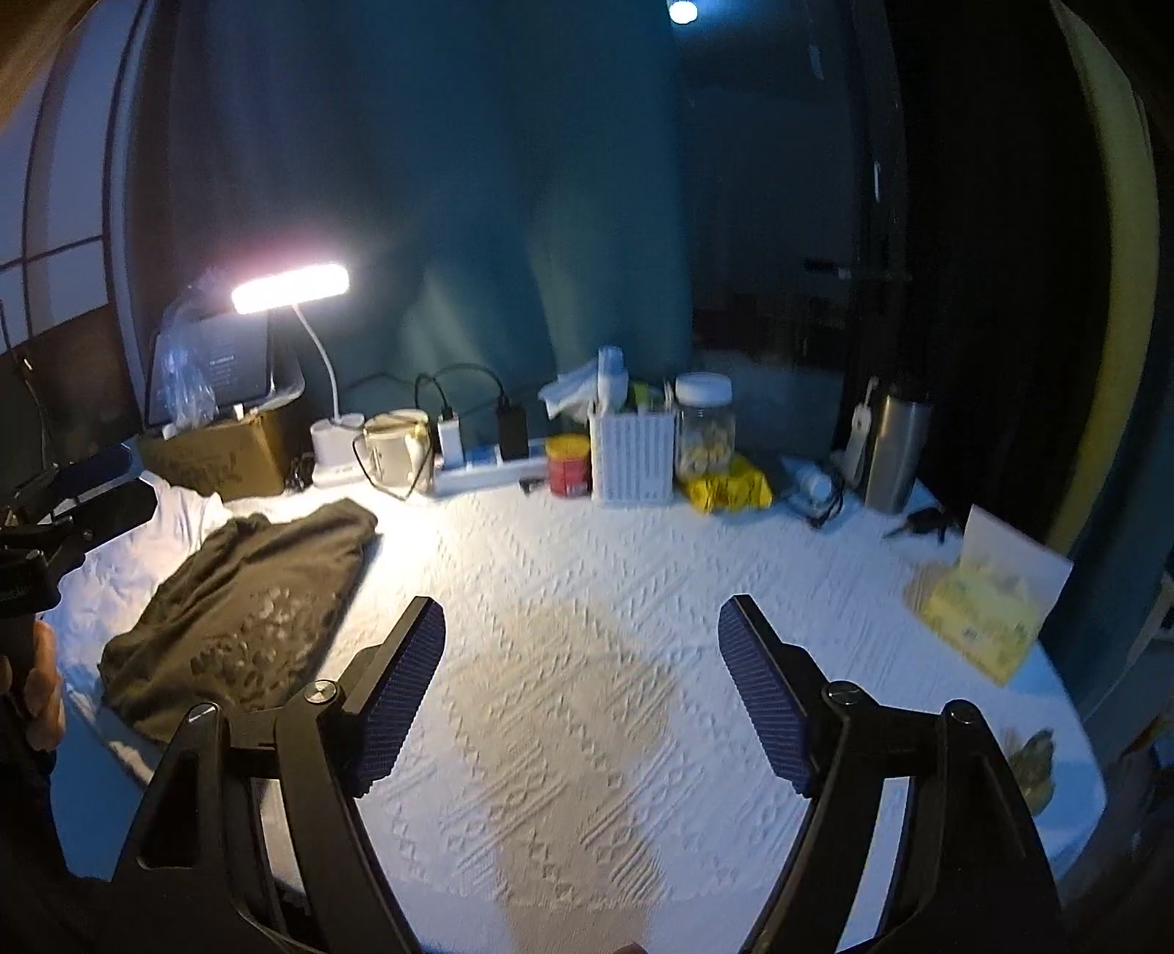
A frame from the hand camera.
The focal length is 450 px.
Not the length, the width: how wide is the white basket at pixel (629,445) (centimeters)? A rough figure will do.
roughly 9 cm
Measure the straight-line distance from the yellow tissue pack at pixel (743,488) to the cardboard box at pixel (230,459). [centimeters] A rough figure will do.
Approximately 69 cm.
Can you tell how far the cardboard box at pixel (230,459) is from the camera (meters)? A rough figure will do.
0.51 m or so.
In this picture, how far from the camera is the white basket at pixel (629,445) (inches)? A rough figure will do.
The depth is 20 in.
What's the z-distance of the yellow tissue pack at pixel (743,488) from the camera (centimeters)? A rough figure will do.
That's 49 cm.
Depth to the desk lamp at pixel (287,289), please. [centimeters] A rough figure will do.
That's 42 cm.
